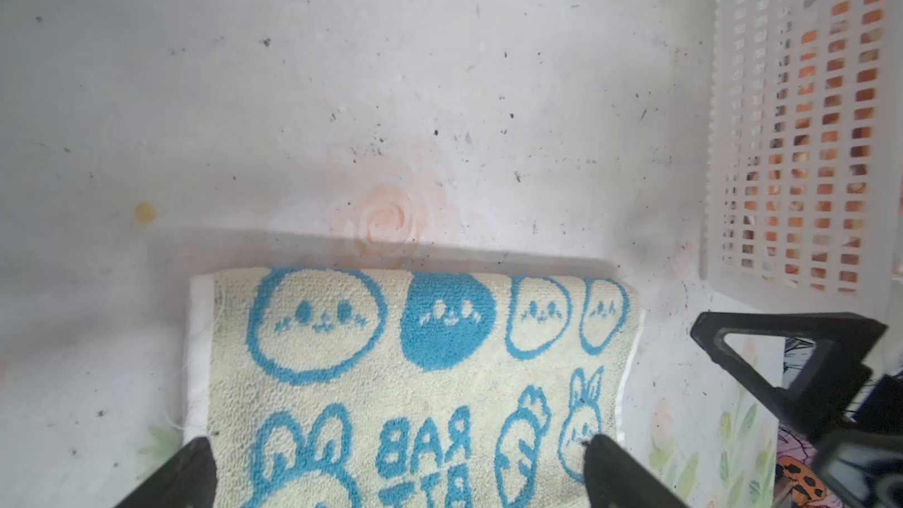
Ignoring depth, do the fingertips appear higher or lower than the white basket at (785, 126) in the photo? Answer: lower
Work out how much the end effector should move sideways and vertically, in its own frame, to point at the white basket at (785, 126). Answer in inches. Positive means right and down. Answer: (10.7, -1.5)
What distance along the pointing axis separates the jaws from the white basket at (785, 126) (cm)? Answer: 20.7
